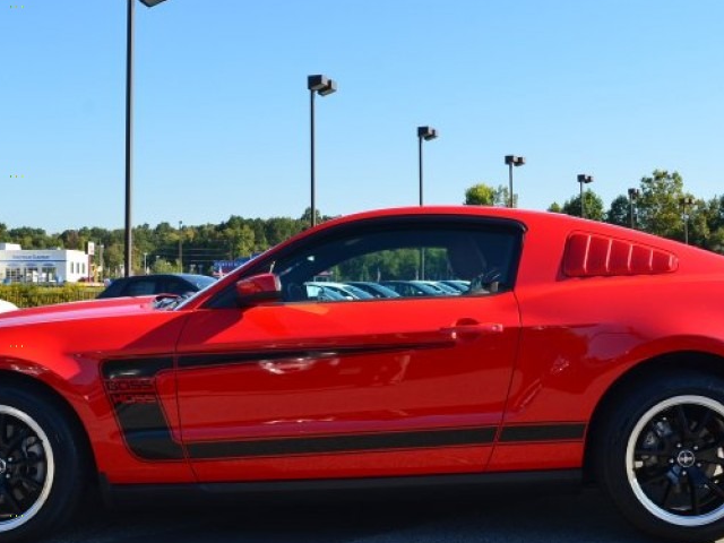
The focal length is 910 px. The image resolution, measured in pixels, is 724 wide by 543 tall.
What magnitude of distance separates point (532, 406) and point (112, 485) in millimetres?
1920

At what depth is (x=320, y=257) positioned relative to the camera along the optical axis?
4.36 metres

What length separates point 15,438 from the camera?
4.22 metres

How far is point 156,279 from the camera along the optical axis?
14.1 meters

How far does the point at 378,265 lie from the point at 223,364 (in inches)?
34.7

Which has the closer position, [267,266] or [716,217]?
[267,266]

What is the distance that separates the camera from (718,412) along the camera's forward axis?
4.08 metres

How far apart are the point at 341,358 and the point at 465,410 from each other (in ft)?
1.95

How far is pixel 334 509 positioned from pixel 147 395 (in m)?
1.29

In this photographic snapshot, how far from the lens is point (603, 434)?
410 cm

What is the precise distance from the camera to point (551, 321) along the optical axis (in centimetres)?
407

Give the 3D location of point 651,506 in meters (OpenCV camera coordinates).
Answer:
(1.27, 1.03, 4.08)

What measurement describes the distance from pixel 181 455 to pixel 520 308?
1.65 metres

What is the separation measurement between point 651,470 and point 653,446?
0.35 feet

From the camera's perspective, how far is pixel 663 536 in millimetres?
4105

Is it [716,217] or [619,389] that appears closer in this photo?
[619,389]

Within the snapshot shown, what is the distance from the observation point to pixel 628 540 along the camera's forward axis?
4205mm

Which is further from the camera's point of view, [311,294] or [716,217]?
[716,217]

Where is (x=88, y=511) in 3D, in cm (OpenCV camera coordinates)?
(-144, 126, 488)

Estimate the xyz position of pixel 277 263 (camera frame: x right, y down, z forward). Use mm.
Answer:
(-401, -41, 4327)

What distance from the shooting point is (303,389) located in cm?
405
